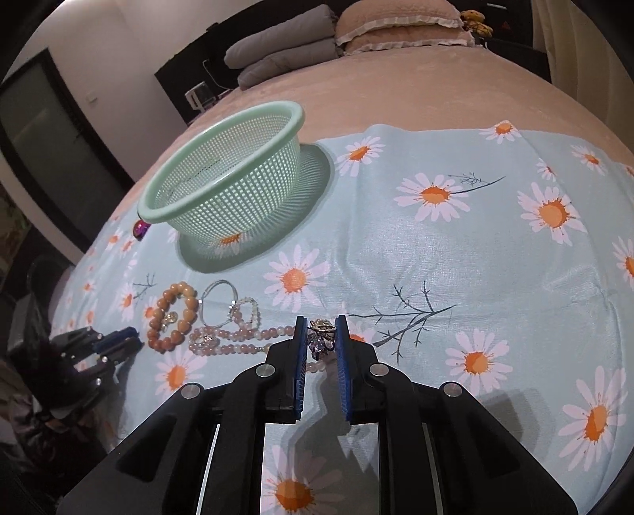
(1) Check which of the point at (300, 254) and the point at (109, 208) is farther from the camera. Answer in JSON.
Solution: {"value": "point at (109, 208)"}
(2) Next, the distance between the point at (300, 254) and the point at (109, 208). Answer in cm. Answer in JSON.
Solution: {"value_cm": 197.7}
(3) Estimate how far from the lens the point at (138, 146) is. Answer in cm. Answer in JSON.
Solution: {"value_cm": 147.4}
(4) Find the real distance, not the image one, between the point at (138, 146) and the point at (269, 189). Answer in cm. Answer in JSON.
Solution: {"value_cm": 213.5}
(5) The point at (176, 182) from the point at (249, 286), distance? Answer in cm. Answer in JSON.
Solution: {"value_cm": 20.4}
(6) how much further back is the point at (176, 182) compared to the point at (269, 189)
Answer in cm. Answer in JSON.
Solution: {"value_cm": 7.2}
